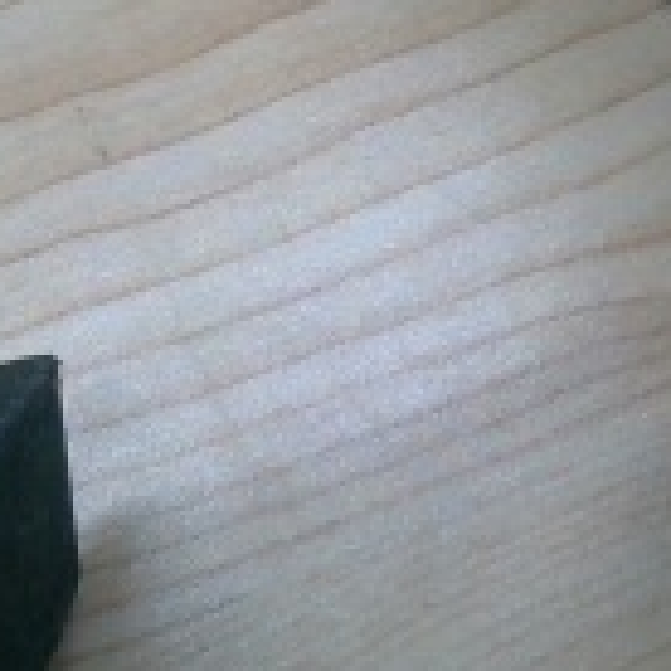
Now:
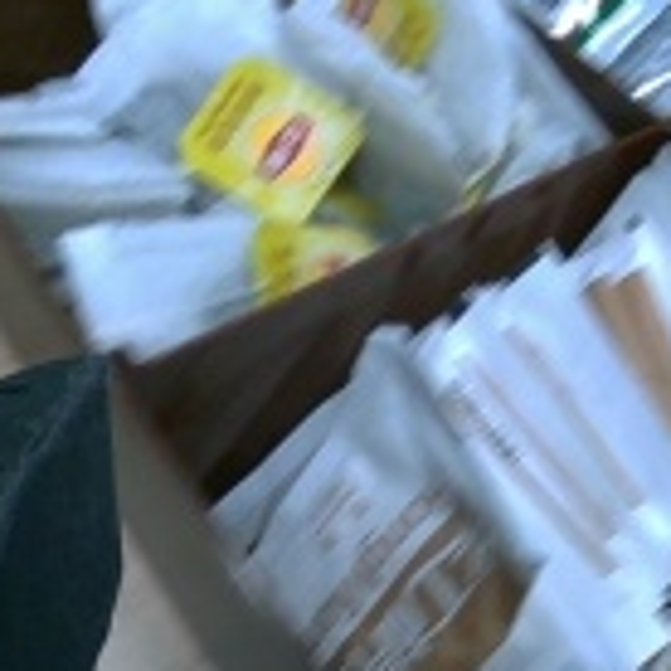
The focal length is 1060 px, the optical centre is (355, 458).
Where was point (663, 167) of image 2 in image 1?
out of view
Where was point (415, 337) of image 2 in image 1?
out of view
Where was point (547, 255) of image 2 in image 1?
out of view
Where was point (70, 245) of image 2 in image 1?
out of view
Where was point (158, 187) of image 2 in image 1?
out of view
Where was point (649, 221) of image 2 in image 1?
out of view
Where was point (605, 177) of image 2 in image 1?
out of view
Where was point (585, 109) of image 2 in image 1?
out of view
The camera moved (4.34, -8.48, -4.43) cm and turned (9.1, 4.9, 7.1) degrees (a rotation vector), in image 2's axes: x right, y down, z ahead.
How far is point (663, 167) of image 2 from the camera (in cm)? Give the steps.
In image 1: out of view, so can't triangulate
Depth by eye ≈ 20.1 cm
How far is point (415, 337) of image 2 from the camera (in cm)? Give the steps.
In image 1: out of view, so can't triangulate
Depth by eye ≈ 19.7 cm
